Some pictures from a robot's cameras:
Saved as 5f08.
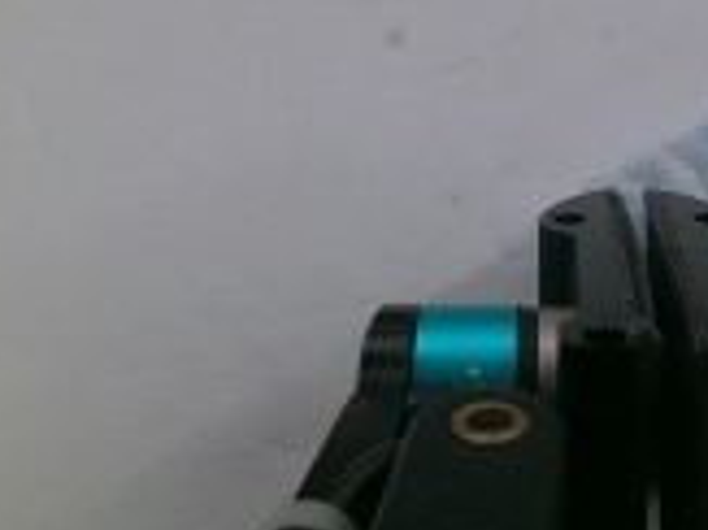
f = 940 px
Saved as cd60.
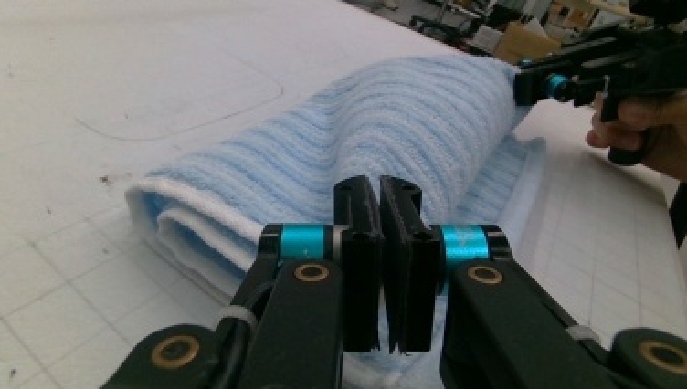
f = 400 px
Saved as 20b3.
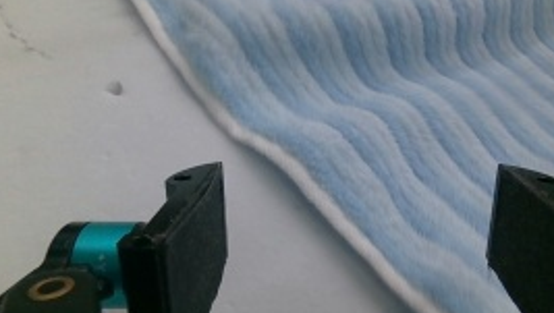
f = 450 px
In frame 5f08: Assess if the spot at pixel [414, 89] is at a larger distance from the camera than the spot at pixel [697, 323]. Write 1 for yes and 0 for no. 1
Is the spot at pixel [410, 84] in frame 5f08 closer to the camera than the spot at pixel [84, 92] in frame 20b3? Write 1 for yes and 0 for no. 1
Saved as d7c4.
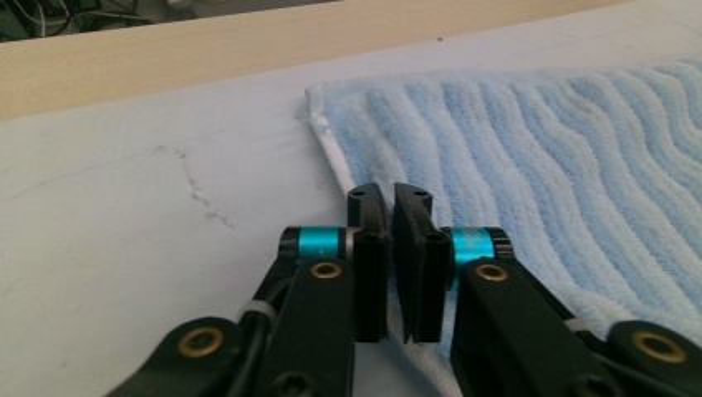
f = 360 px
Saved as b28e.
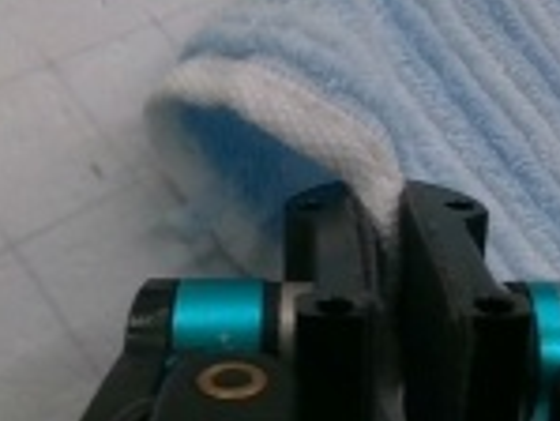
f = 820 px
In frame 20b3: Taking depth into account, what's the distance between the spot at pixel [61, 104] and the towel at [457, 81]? 16.0 cm.
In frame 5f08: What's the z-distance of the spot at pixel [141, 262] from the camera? 12.0 cm.
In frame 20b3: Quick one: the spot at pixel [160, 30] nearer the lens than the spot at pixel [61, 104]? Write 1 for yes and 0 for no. 0
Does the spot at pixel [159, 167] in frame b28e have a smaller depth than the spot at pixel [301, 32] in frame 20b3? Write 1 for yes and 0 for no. 1
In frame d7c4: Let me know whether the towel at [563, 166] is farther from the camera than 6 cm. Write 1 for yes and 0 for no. 1
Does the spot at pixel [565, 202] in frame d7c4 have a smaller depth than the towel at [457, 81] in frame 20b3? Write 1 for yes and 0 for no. 1
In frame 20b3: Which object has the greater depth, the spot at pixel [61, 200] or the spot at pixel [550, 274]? The spot at pixel [61, 200].
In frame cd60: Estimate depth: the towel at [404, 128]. 17.8 cm.
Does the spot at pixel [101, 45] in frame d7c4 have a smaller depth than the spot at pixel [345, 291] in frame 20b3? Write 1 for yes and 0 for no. 0
